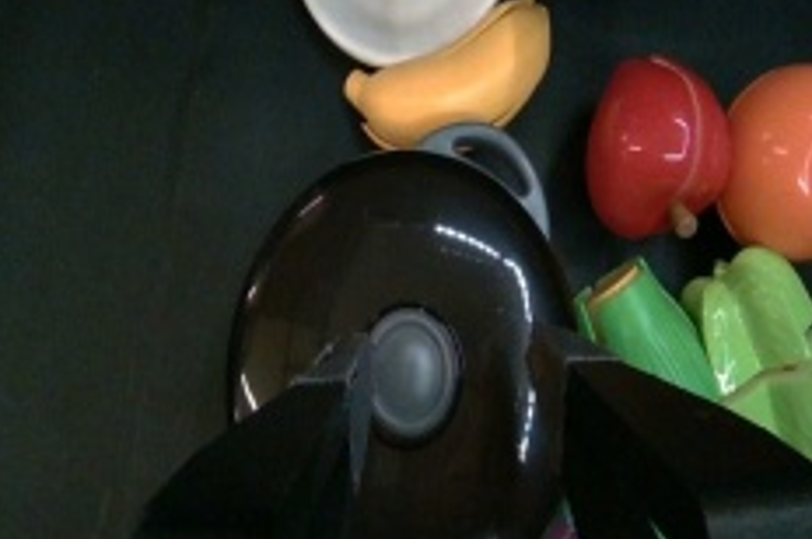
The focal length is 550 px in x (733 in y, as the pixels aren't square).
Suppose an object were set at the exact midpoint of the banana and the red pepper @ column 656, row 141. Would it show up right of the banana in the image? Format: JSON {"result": "yes"}
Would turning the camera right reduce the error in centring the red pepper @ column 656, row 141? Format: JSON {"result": "yes"}
